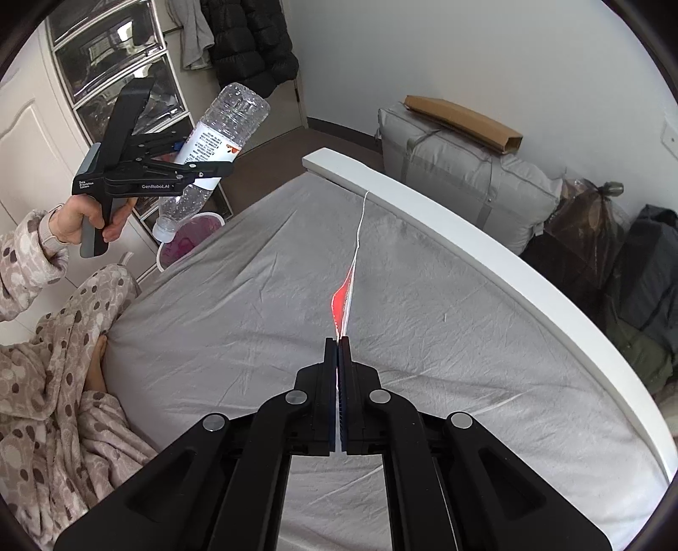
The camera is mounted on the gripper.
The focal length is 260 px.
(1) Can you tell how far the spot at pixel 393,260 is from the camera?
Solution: roughly 38.8 cm
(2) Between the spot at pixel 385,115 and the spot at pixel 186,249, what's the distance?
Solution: roughly 87.4 cm
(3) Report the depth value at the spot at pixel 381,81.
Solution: roughly 98.3 cm
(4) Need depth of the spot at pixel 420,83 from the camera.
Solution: roughly 84.6 cm
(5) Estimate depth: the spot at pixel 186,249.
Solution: roughly 82.6 cm
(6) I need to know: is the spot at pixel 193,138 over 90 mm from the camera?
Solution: yes
